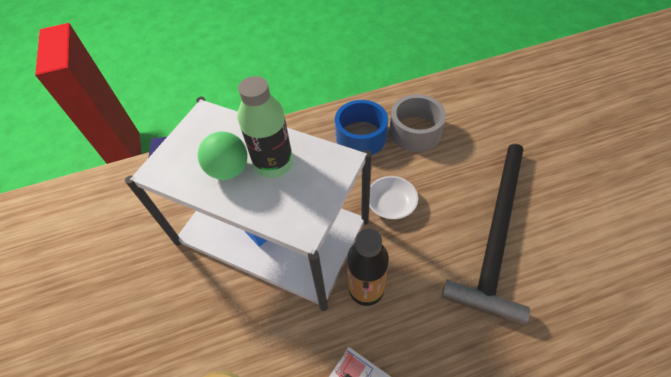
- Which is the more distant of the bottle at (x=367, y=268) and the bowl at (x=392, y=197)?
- the bowl
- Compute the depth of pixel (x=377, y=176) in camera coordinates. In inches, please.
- 27.9 inches
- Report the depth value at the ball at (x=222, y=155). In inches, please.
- 18.3 inches
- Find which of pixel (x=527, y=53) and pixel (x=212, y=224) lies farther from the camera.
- pixel (x=527, y=53)
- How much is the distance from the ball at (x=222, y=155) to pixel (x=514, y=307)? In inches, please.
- 16.4 inches
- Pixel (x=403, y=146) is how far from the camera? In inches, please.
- 28.9 inches
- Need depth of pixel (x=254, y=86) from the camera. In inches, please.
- 16.5 inches
